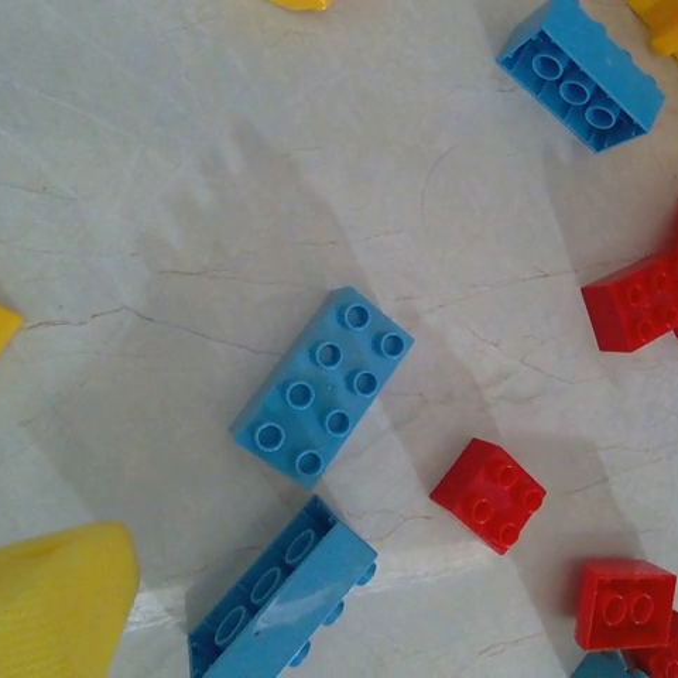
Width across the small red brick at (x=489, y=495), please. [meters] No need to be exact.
0.04 m
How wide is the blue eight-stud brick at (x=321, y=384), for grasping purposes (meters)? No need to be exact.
0.03 m
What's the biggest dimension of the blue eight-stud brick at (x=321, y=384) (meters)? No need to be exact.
0.06 m
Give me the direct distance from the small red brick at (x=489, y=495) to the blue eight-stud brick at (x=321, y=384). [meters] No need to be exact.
0.08 m
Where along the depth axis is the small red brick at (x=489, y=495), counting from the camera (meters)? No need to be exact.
0.21 m
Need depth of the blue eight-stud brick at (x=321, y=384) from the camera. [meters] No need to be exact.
0.19 m
